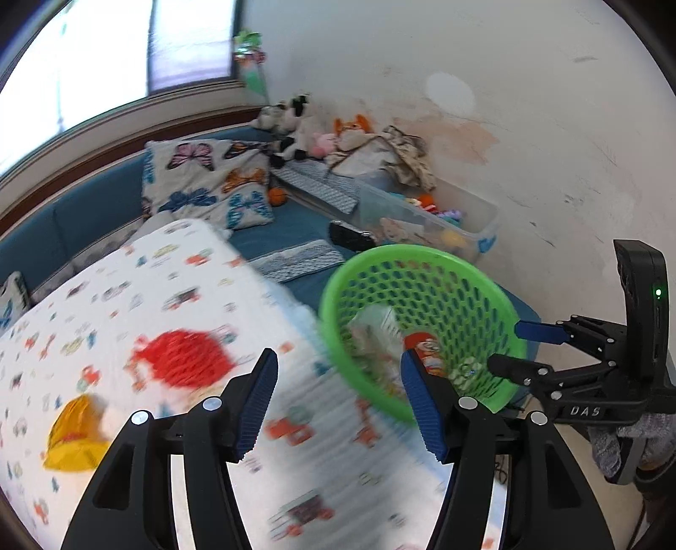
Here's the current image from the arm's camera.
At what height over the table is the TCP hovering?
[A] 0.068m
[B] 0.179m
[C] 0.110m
[C] 0.110m
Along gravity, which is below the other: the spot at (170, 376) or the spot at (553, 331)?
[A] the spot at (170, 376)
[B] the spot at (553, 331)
[A] the spot at (170, 376)
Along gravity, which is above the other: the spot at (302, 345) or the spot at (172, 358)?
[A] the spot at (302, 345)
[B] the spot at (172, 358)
[B] the spot at (172, 358)
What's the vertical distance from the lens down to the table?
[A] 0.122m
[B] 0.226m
[B] 0.226m
